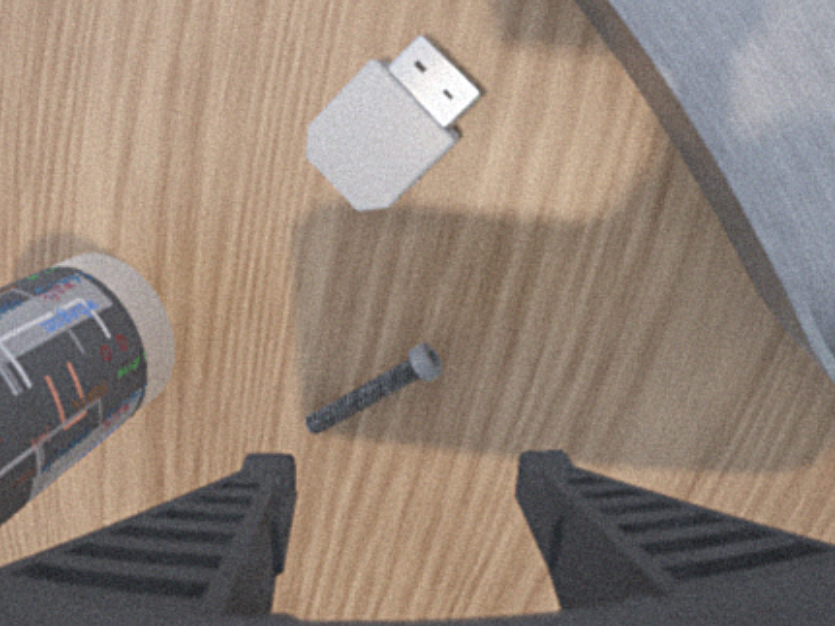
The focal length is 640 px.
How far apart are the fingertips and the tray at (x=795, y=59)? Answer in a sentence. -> Distance from the claw tips to the tray is estimated at 12.5 cm.
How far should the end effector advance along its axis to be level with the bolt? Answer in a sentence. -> To be level with the bolt, the gripper must still advance 3.8 cm.
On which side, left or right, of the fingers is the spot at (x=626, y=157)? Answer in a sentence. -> For alignment with the spot at (x=626, y=157), the direction of travel is right.
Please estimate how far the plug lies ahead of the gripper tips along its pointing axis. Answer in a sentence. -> Moving straight along its axis, the tool tip reaches the level of the plug after 2.4 cm.
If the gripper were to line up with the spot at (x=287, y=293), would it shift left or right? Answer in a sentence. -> With respect to the fingers, the spot at (x=287, y=293) is located on the left.
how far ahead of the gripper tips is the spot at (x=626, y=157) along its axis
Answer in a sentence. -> Along the gripper's pointing direction, the spot at (x=626, y=157) lies ahead of the fingertips by 2.3 cm.
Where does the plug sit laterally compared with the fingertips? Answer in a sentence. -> Laterally, the plug lies away from the gripper tips by 0.3 cm left.
